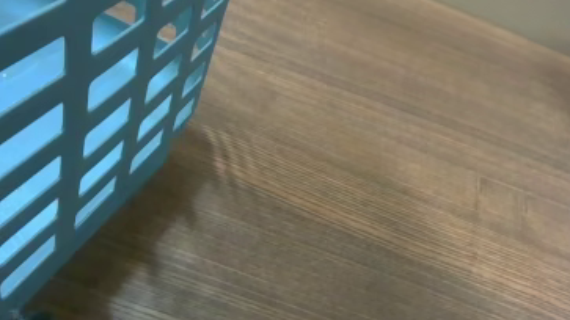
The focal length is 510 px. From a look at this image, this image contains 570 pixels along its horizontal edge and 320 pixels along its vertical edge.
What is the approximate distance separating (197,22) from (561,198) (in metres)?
0.308

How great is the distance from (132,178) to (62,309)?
0.213 feet

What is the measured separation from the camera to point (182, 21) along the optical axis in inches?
7.80

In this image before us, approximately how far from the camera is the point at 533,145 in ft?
1.357

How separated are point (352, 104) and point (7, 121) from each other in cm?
29.2

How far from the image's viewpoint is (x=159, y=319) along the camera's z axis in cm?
23.9

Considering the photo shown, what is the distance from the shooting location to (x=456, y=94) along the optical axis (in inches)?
17.27

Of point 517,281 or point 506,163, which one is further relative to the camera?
point 506,163

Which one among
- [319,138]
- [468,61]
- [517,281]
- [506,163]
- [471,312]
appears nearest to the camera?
[471,312]

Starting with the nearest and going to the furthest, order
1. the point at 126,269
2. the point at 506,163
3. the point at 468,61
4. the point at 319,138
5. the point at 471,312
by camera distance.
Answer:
1. the point at 126,269
2. the point at 471,312
3. the point at 319,138
4. the point at 506,163
5. the point at 468,61

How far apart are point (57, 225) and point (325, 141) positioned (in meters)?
0.201

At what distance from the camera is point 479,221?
1.097 feet

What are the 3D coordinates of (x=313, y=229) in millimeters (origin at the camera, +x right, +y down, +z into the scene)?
(17, 41, 296)

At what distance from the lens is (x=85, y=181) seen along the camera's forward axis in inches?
7.80

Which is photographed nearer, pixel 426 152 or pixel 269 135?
pixel 269 135

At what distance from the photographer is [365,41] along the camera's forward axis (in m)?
0.466

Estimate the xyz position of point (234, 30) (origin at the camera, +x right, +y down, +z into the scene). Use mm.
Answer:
(-41, -107, 425)

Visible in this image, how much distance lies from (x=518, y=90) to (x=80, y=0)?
17.36 inches

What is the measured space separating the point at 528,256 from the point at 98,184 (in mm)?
265

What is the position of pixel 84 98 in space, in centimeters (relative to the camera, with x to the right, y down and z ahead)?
(-5.8, -1.8, 15.4)

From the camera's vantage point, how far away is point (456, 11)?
561mm

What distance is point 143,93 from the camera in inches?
7.59

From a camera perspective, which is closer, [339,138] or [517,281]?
[517,281]
